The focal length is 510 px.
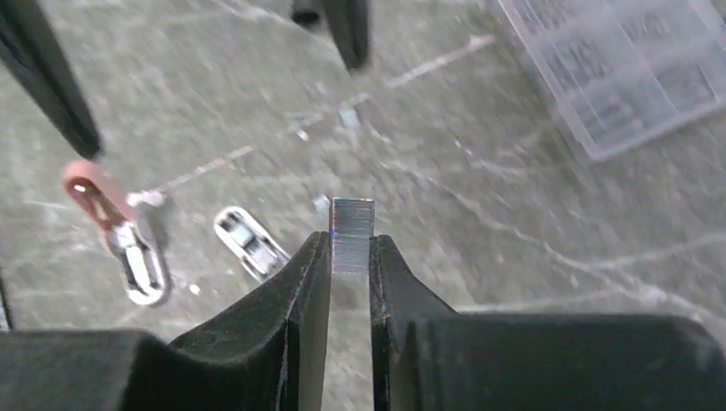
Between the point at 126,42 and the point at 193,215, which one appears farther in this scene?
the point at 126,42

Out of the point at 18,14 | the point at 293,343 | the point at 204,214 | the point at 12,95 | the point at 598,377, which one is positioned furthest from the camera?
the point at 12,95

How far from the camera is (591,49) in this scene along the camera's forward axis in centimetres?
36.8

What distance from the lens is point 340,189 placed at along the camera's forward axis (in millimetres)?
393

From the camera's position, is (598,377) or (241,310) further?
(241,310)

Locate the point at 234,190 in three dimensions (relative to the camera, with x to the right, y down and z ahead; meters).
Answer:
(-0.100, -0.012, 0.398)

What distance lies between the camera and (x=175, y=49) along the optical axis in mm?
430

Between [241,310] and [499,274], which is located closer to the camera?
[241,310]

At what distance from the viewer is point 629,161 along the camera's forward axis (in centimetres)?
38.3

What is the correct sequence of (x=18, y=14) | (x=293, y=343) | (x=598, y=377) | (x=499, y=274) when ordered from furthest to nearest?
(x=499, y=274), (x=18, y=14), (x=293, y=343), (x=598, y=377)

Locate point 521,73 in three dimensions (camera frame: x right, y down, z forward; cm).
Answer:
(12.8, -10.7, 40.6)

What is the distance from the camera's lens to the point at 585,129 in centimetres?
35.5

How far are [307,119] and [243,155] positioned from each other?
0.190 feet

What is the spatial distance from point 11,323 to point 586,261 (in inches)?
16.87

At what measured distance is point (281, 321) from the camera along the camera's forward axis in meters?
0.085

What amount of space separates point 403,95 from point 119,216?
0.763ft

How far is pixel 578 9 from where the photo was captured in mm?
375

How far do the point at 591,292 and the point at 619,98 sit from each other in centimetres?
14.1

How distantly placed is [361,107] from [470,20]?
12.0 centimetres

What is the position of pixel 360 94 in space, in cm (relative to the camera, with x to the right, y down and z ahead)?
(-0.2, -9.0, 41.0)

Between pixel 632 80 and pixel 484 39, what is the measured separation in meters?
0.119

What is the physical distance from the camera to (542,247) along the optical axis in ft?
1.225

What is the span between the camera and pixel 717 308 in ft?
1.168
